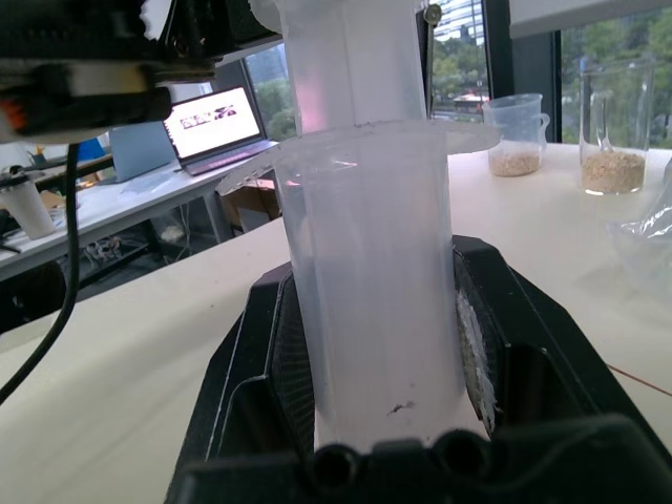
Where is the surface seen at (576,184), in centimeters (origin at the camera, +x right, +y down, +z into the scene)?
(28.5, -7.9, 47.2)

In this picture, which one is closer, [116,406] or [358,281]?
[358,281]

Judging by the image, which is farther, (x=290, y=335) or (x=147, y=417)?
(x=147, y=417)

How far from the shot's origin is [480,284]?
0.232ft

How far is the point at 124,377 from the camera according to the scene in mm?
300

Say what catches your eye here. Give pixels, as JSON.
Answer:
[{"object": "large clear plastic syringe", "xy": [373, 264]}]

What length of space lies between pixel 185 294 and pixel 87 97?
0.35 m

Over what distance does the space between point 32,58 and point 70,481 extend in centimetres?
23.1

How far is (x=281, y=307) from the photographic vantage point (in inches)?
2.99

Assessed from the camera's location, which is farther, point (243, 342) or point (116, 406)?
point (116, 406)

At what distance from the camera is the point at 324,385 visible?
0.08 m

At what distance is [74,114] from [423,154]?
8.4 cm

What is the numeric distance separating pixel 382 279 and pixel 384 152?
0.073 feet

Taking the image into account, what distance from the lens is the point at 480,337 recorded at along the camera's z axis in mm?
69

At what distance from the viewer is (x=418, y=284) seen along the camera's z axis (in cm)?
7.6

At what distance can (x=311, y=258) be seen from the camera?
0.253 feet

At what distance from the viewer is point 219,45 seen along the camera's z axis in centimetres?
13.0

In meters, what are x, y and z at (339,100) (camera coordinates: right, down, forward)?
(0.002, -0.029, 0.078)
